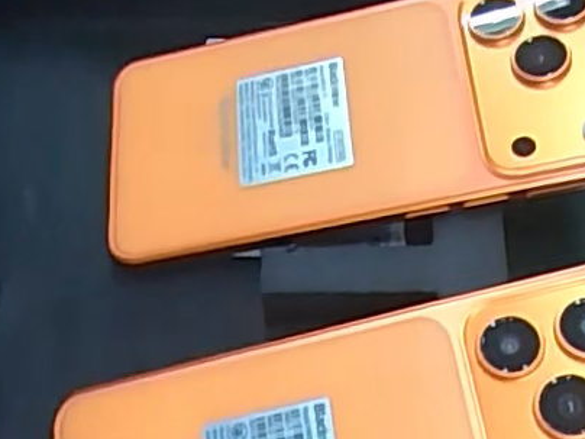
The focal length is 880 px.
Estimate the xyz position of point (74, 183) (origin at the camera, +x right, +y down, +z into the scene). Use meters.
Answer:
(-0.071, -0.012, 0.295)

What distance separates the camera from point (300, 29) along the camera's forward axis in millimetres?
287

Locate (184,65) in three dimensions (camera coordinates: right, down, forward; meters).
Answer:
(-0.036, -0.051, 0.299)

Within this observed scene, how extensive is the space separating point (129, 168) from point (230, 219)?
0.140 feet

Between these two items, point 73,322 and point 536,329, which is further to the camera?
point 73,322

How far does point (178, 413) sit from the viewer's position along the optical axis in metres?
0.242

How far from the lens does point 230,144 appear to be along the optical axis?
0.277m

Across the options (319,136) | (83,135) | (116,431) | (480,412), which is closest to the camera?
(480,412)

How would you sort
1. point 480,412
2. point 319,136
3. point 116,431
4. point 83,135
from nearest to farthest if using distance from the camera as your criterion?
point 480,412 → point 116,431 → point 319,136 → point 83,135

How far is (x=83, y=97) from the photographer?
31.1 cm

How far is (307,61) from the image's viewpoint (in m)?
0.286

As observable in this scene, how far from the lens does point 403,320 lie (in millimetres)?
237

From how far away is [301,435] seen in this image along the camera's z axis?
0.230 meters

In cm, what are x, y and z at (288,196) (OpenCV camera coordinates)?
(-0.1, -0.7, 26.4)

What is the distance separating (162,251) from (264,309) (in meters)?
0.039

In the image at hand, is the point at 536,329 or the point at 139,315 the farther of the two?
the point at 139,315

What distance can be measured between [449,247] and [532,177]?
3.1cm

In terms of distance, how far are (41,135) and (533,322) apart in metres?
0.177

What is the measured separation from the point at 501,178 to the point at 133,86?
131 mm

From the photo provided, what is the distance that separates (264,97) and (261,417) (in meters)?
0.103

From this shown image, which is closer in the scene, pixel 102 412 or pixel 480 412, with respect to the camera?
pixel 480 412

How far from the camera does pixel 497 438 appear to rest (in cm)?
21.4

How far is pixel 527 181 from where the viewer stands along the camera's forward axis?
9.54 inches
